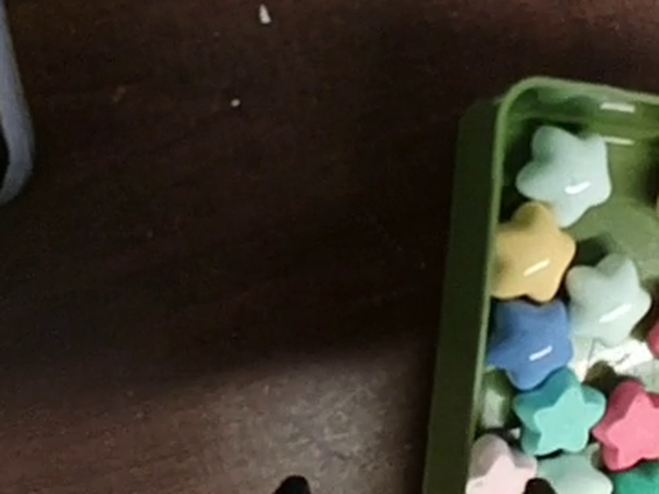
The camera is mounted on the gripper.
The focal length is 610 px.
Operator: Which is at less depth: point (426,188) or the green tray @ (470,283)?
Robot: the green tray @ (470,283)
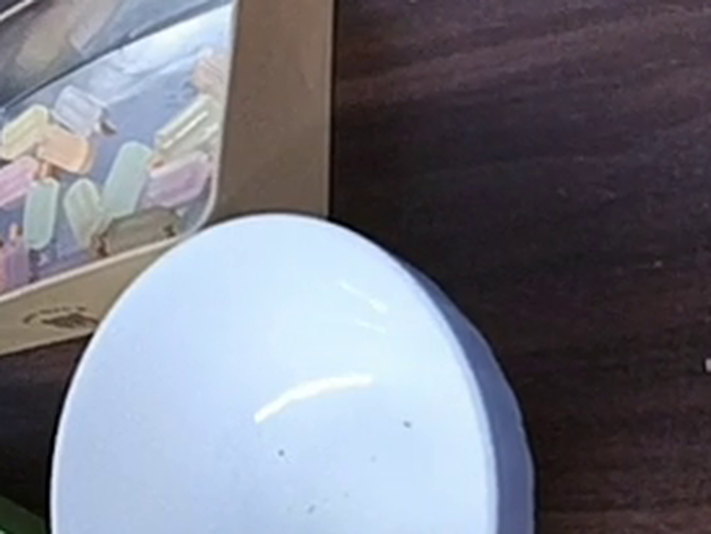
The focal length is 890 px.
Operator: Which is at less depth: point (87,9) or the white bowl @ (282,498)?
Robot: the white bowl @ (282,498)
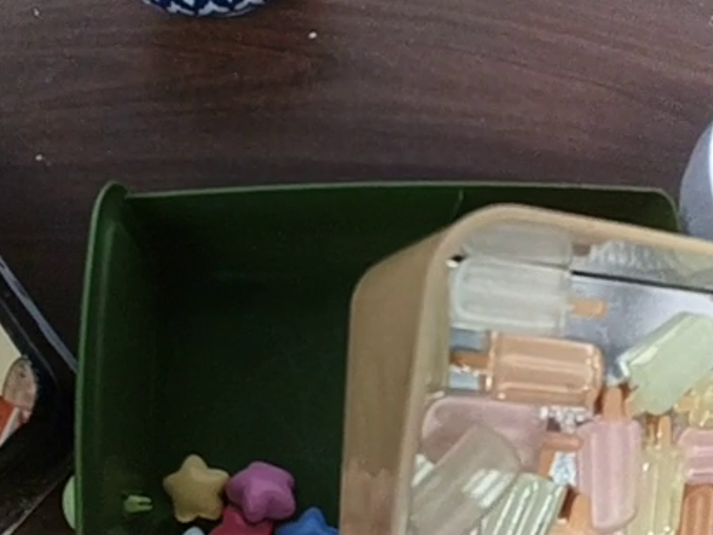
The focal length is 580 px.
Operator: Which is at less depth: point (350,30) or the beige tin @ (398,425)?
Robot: the beige tin @ (398,425)
